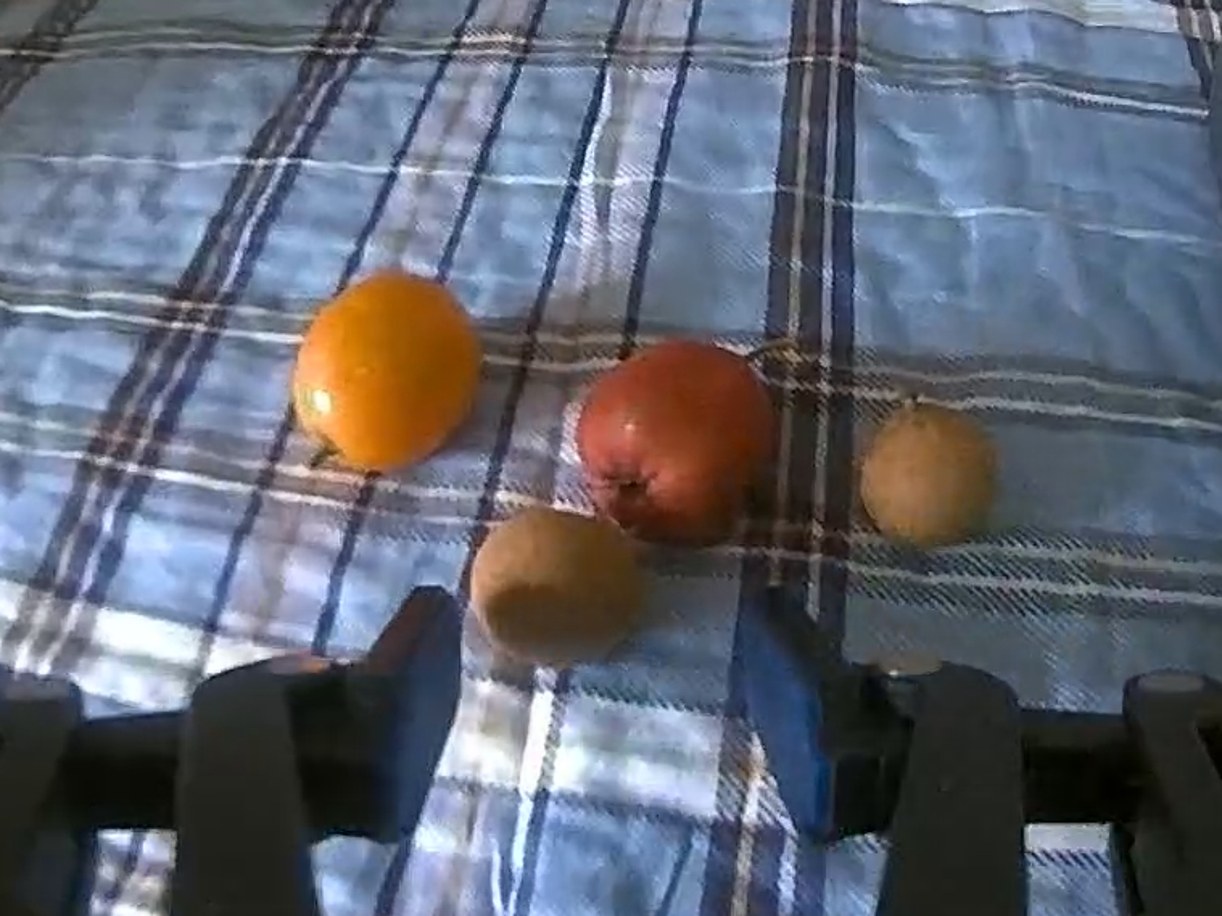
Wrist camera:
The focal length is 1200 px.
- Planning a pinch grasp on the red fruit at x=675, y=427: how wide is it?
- The red fruit at x=675, y=427: about 1.2 inches.
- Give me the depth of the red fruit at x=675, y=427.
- It's 7.1 inches away.
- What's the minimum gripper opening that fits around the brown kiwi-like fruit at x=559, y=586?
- Around 1.0 inches across.
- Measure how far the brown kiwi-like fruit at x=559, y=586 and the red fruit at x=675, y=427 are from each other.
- Around 1.2 inches.
